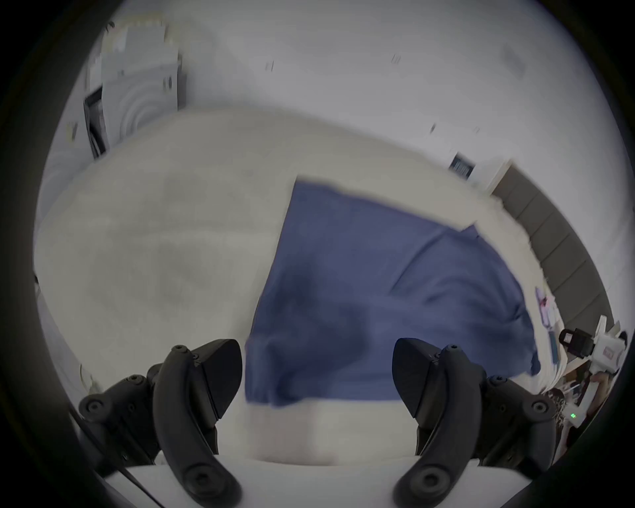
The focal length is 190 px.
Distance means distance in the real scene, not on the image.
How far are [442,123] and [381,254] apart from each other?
1.057m

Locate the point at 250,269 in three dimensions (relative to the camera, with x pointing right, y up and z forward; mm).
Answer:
(-84, -19, 222)

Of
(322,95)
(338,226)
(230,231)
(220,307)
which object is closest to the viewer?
(220,307)

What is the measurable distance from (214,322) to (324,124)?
945 mm

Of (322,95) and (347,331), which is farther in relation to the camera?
(322,95)

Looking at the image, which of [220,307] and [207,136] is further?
[207,136]

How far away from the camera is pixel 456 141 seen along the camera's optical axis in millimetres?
777

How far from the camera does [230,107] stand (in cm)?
74.2

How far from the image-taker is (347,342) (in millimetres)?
196

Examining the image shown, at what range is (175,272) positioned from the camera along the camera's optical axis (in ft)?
0.627

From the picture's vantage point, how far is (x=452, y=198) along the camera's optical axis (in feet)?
1.859

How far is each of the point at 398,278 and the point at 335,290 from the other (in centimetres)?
10.4

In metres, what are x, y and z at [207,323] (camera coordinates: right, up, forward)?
(-0.120, -0.075, 0.170)

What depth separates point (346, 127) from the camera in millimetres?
893

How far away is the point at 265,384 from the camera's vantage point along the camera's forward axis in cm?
15.2

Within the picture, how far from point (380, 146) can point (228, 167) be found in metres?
0.693

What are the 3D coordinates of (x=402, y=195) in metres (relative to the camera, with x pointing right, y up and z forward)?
(0.218, 0.152, 0.438)

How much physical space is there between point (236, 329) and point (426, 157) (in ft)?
4.063

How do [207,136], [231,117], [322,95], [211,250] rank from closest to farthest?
[211,250] < [207,136] < [231,117] < [322,95]

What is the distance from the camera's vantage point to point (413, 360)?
0.252 feet

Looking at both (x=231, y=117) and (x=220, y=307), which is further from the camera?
(x=231, y=117)

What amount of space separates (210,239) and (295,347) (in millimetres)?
179

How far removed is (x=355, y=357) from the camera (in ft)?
0.616
